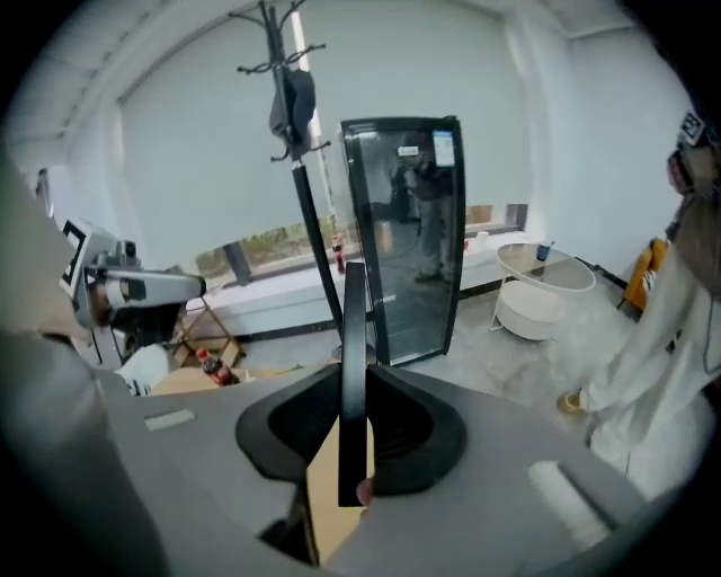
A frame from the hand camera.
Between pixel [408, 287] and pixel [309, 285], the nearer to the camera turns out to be pixel [408, 287].
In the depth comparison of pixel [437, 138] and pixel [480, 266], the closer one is pixel [437, 138].
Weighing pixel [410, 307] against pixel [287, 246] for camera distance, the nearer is pixel [410, 307].
